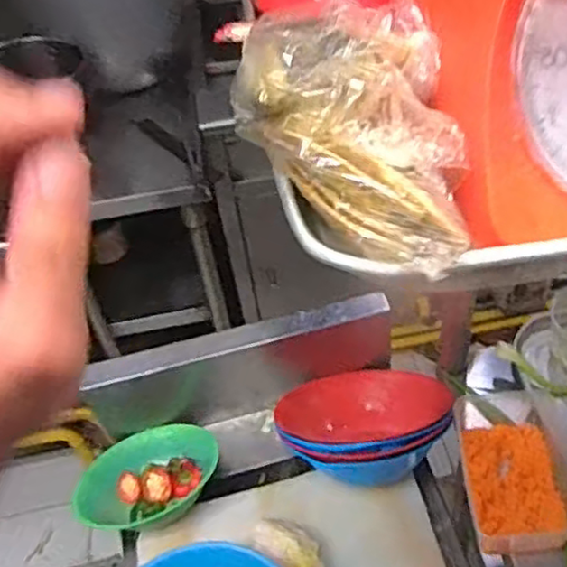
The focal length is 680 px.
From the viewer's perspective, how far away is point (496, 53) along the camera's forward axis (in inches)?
9.08

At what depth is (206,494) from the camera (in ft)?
2.835

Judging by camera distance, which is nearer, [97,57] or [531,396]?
[531,396]

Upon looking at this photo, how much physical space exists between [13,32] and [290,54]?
1249 mm

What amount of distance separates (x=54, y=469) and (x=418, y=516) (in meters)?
1.097

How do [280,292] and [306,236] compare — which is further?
[280,292]

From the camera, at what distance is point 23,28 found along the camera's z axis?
4.443ft

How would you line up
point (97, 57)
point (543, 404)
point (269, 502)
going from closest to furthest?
1. point (543, 404)
2. point (269, 502)
3. point (97, 57)

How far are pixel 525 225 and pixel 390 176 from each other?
0.182 feet

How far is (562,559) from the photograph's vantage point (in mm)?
658

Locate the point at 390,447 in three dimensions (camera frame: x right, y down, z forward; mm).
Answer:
(122, 186, 750)

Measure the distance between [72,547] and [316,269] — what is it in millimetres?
841

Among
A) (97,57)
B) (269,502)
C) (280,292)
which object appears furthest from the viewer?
(280,292)

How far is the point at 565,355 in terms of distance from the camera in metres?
0.824

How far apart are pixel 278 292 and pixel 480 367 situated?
843 mm

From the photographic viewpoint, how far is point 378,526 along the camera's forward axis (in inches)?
30.79

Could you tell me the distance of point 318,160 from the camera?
0.236m

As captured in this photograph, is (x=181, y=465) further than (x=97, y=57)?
No

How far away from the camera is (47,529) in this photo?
5.319 feet

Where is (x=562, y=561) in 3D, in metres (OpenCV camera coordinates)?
(0.289, 0.288, 0.656)

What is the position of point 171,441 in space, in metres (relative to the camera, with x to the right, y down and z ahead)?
(-0.138, 0.202, 0.892)

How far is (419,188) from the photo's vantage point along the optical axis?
0.768 feet

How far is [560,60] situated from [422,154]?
66 mm
